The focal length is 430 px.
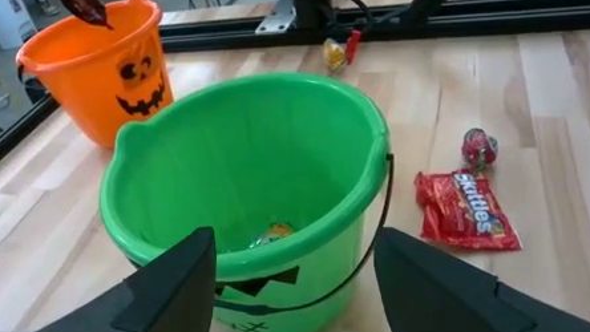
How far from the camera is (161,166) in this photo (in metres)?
0.29

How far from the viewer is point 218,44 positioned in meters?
0.67

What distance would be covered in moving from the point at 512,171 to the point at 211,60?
0.44 metres

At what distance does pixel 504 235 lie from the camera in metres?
0.33

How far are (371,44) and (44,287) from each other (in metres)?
0.48

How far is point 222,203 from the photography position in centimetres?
33.7

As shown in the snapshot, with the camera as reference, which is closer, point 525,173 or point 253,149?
point 253,149

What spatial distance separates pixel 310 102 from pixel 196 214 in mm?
117

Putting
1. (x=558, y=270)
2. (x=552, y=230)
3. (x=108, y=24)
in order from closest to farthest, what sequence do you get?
(x=558, y=270) → (x=552, y=230) → (x=108, y=24)

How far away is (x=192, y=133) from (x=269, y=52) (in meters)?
0.36

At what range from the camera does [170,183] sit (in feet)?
0.97

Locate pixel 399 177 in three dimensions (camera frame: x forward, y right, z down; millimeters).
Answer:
(396, 92, 10)

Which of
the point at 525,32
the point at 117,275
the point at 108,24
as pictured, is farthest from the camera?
the point at 525,32

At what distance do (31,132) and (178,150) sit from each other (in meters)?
0.41

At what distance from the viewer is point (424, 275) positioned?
0.08 meters

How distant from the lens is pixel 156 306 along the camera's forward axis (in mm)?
64

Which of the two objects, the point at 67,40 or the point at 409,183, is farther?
the point at 67,40

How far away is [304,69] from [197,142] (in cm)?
29.7

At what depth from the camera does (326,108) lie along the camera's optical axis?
29.4 centimetres

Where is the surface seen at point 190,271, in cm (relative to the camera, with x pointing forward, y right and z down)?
(7.8, -1.9, 1.9)

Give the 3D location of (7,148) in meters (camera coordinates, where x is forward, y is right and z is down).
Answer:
(0.556, -0.395, -0.025)

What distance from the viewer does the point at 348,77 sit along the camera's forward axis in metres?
0.54

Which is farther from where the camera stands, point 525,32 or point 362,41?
point 362,41
